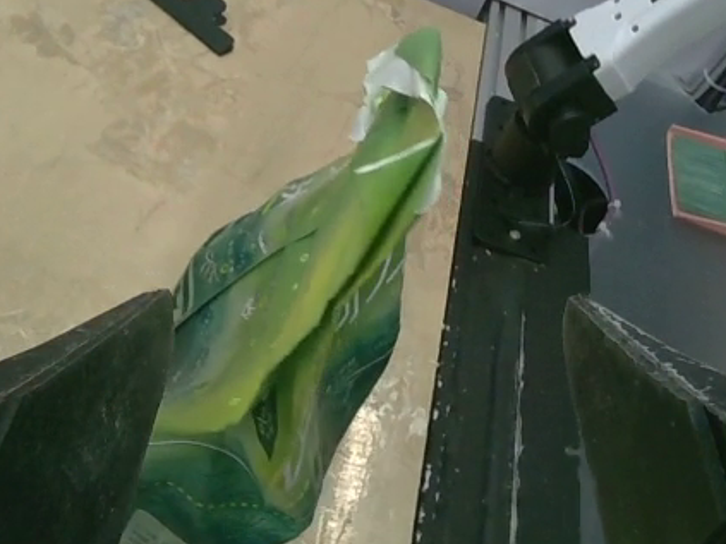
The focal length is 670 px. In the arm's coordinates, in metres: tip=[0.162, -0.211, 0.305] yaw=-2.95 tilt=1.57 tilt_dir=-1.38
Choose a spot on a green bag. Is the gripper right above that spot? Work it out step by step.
Green bag: pixel (308, 356)
Going straight down, the gripper lands at: (268, 508)
Offset right in the image ≈ -0.006 m (as if seen from straight overhead; perspective puts the point's pixel right of the landing spot)
Offset up in the image ≈ 0.009 m
Image right, in the arm's axes = (cos(yaw), sin(yaw)) = (cos(-2.95), sin(-2.95)) = (-0.982, -0.190)
Image up, in the arm's axes = (-sin(yaw), cos(yaw)) = (0.190, -0.982)
Move = offset right × image right + offset up × image up = -0.006 × (-0.982, -0.190) + 0.009 × (0.190, -0.982) = (0.008, -0.008) m
Goal = tip + move = (0.162, -0.211) + (0.008, -0.008) = (0.170, -0.219) m
Distance to move = √(0.008² + (-0.008)²) = 0.011 m
Lined up (within 0.02 m)? 0.011 < 0.02, so yes
